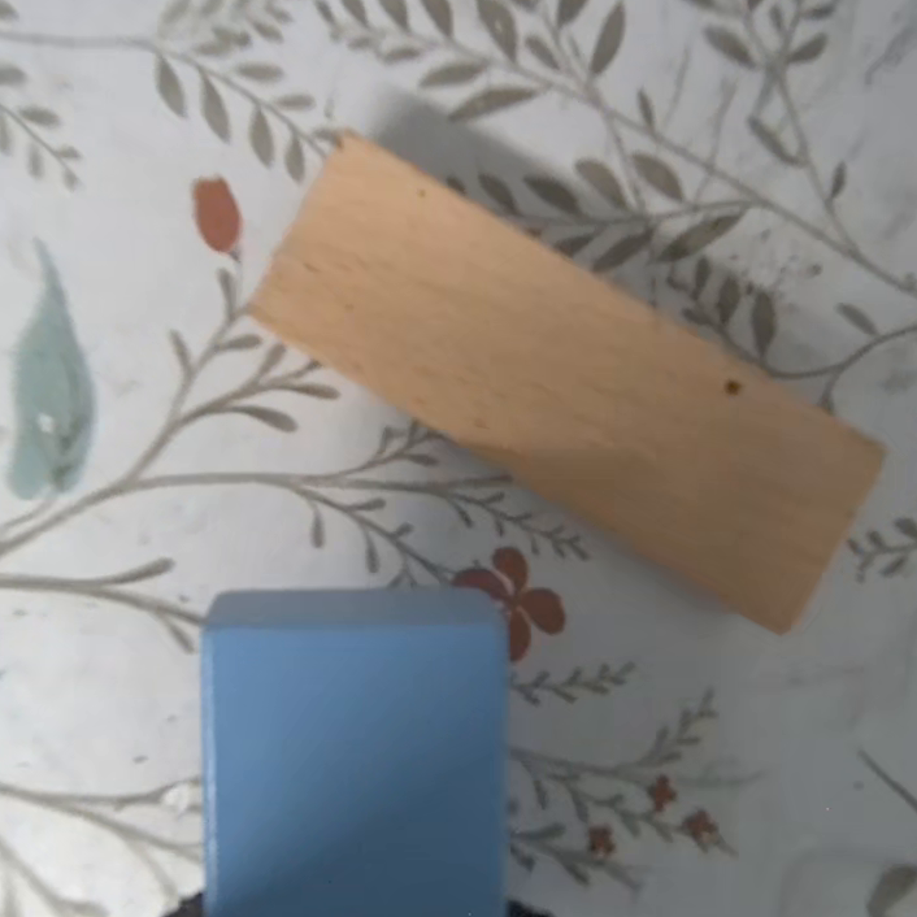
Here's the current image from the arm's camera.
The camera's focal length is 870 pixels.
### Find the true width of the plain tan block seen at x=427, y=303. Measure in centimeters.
Around 2.4 cm, I'd say.

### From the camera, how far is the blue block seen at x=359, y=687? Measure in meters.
The blue block seen at x=359, y=687 sits about 0.081 m away.

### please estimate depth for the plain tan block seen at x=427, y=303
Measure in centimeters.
It's 10.6 cm away.

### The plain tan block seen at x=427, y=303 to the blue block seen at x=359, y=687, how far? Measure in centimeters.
Around 4.6 cm.

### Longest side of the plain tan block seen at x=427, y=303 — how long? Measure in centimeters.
Somewhere around 7.5 cm.

